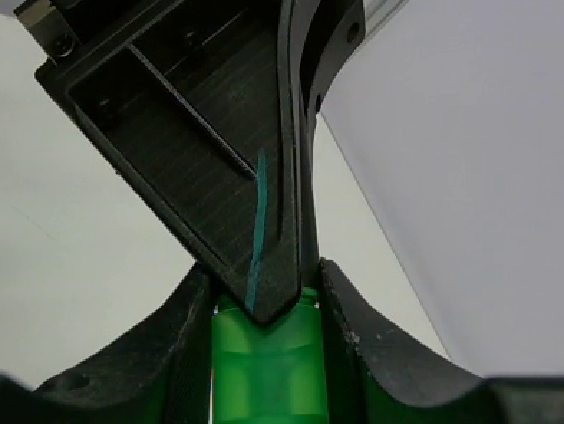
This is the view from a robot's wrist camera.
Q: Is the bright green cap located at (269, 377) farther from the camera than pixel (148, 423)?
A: Yes.
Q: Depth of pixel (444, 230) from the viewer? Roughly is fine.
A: 83 cm.
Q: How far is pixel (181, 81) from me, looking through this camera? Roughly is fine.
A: 15 cm.
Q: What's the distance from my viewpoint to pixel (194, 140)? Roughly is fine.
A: 15 cm.
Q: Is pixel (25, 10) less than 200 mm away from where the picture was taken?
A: Yes.
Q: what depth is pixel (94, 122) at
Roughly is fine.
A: 15 cm.
